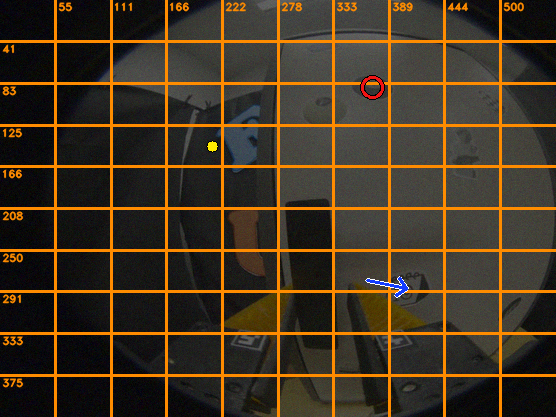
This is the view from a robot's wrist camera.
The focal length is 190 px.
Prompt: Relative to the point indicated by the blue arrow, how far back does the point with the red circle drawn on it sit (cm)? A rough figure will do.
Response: 2cm

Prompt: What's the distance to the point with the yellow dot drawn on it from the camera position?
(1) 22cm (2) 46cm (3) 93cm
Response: (3) 93cm

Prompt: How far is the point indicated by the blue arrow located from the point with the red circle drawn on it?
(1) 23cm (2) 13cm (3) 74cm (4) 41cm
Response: (1) 23cm

